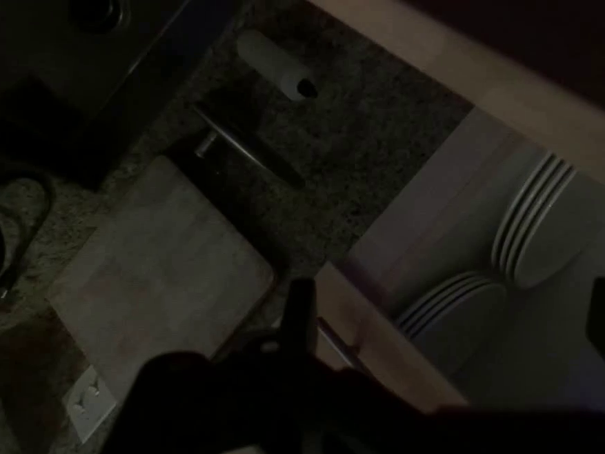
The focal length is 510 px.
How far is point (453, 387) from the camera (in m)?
0.430
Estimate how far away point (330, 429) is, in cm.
9.0
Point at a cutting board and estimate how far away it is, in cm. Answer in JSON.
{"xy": [164, 281], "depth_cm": 92.4}
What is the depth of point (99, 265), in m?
0.986
